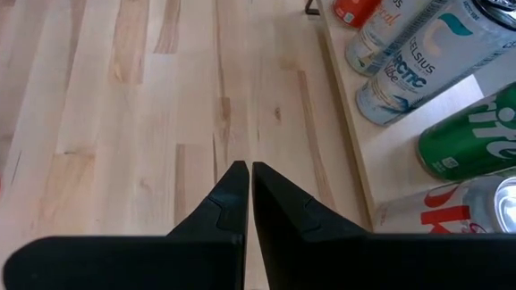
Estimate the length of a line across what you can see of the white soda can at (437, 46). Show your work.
Actual span ≈ 5.4 cm
Opposite edges: (422, 27), (463, 78)
Span in pixels = sqrt((463 - 422)^2 + (78 - 27)^2) = 65 px
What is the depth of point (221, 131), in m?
0.354
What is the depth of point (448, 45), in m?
0.222
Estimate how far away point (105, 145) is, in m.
0.327
